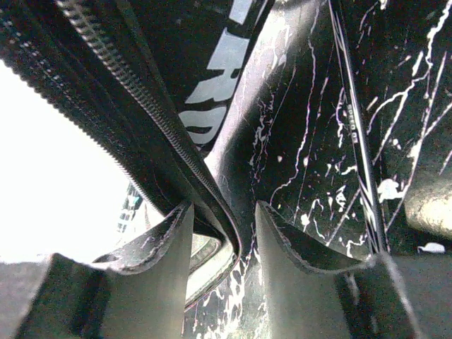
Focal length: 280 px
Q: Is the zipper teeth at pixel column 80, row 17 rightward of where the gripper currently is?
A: no
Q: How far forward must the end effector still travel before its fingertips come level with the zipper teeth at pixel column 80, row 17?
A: 5 millimetres
